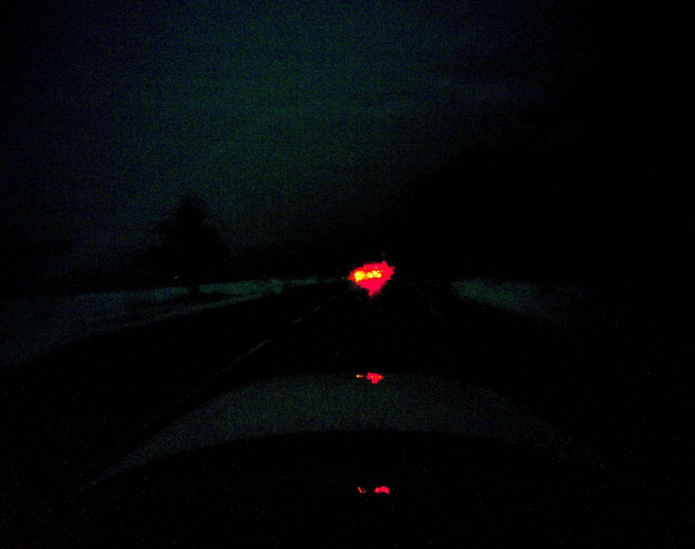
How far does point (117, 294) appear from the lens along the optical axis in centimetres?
772

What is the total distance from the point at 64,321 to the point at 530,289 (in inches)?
794

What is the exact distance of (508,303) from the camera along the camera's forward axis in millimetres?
12491

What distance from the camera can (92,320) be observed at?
910cm

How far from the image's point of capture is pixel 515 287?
16308 mm

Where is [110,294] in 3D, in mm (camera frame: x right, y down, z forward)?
(-7095, 622, 7625)

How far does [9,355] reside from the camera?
176 inches

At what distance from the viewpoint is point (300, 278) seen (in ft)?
113

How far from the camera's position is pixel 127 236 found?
7800 millimetres

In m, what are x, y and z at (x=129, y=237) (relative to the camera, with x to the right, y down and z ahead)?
(-6.73, -1.05, 7.86)

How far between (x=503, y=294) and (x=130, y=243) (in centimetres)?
1627

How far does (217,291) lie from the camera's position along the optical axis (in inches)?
807

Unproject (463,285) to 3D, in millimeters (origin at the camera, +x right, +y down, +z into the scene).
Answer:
(10240, 1145, 23987)

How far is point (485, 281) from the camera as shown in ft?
78.3
